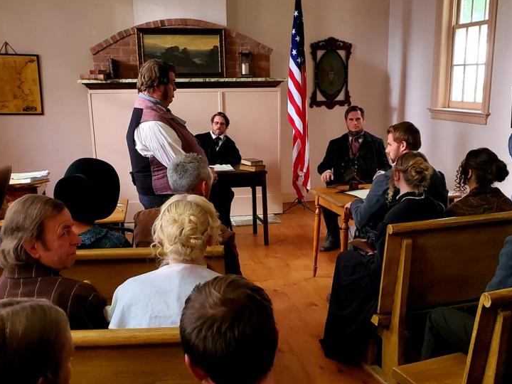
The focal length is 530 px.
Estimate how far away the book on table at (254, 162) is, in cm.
499.2
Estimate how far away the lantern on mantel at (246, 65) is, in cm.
586.7
